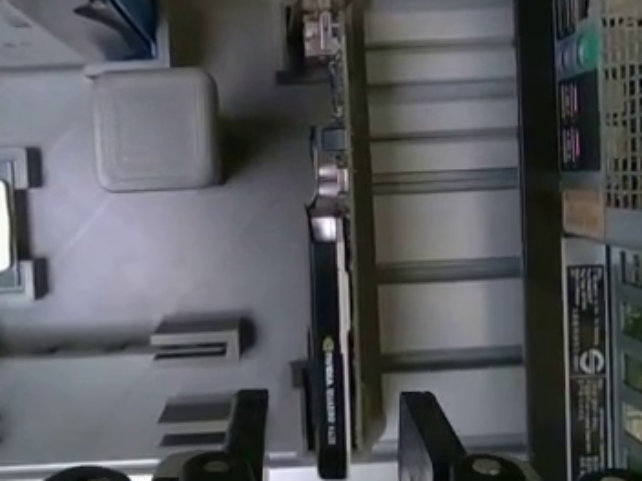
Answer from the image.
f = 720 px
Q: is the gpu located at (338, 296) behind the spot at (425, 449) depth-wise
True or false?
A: True
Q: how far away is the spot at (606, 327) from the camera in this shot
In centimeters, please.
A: I'd estimate 30.5 centimeters.
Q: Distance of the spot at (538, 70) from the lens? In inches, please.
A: Its depth is about 11.5 inches.
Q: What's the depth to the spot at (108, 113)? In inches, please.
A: Approximately 6.5 inches.
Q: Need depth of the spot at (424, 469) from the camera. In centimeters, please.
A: 13.5 centimeters or so.
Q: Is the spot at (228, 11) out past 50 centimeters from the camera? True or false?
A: False
